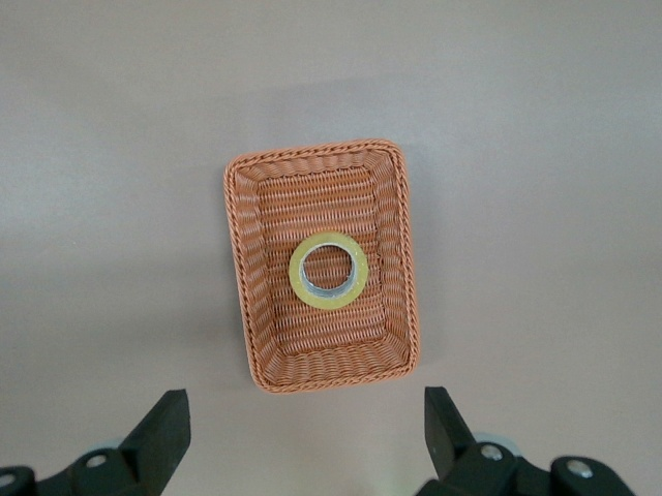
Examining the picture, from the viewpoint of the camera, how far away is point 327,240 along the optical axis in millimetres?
583

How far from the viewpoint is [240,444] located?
2.128 ft

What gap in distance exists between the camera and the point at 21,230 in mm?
589

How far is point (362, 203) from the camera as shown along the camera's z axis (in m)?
0.600

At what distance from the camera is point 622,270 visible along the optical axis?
63.2 cm

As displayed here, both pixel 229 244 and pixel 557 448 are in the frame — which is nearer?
pixel 229 244

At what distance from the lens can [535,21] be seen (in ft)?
1.885

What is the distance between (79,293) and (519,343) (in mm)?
695

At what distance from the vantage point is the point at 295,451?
65.4 centimetres

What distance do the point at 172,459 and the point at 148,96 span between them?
22.22 inches

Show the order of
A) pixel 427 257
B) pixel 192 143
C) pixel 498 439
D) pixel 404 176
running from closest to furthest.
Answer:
1. pixel 404 176
2. pixel 192 143
3. pixel 427 257
4. pixel 498 439

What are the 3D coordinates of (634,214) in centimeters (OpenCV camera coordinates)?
(47.1, -5.5, 62.0)

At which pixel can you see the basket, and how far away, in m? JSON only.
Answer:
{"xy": [246, 300], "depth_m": 0.561}

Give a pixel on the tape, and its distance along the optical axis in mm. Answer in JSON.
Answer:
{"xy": [329, 270], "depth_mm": 615}

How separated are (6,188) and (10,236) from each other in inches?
2.76

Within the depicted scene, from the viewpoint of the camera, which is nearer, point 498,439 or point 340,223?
point 340,223

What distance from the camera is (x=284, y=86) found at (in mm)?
575

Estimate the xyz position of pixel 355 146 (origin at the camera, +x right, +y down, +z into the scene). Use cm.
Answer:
(2.9, -13.8, 53.3)

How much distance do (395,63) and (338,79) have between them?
0.280ft
